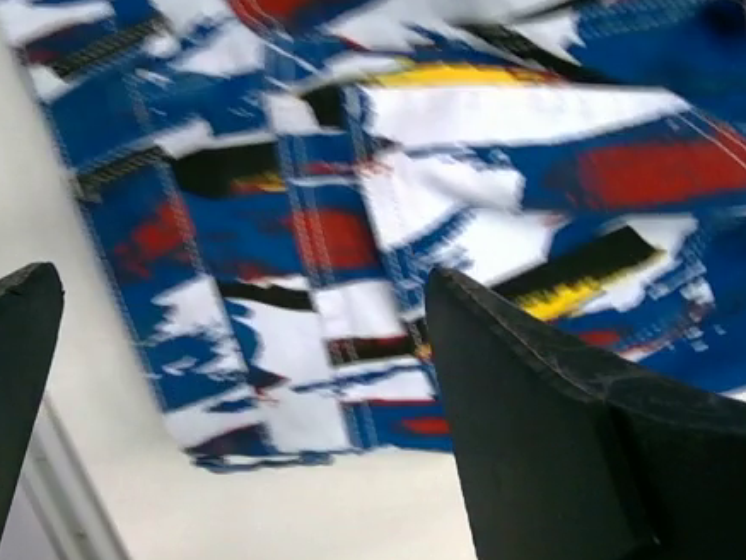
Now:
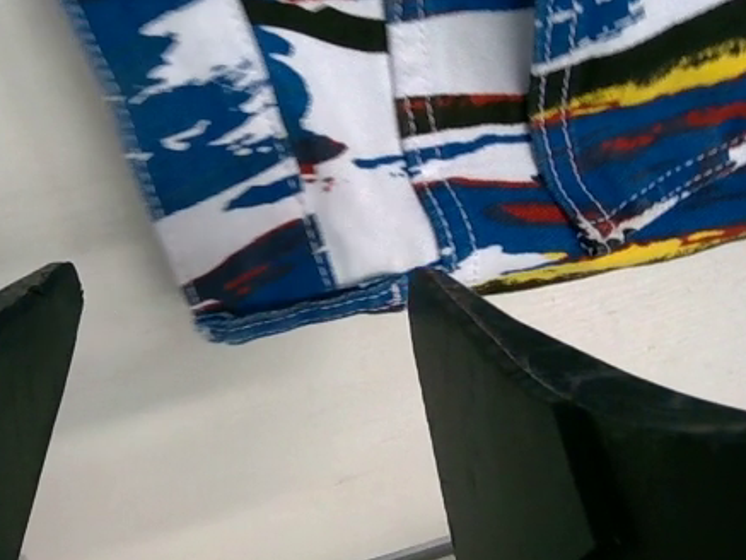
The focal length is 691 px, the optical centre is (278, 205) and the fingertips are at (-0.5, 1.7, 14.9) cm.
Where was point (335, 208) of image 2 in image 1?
[279, 418]
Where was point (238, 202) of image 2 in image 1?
[214, 409]
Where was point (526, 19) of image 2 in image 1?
[390, 287]
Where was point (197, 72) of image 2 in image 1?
[188, 328]
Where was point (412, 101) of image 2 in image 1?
[337, 342]
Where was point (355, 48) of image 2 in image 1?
[292, 309]
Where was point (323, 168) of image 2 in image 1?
[270, 392]
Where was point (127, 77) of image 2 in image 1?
[143, 330]
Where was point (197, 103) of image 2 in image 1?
[189, 347]
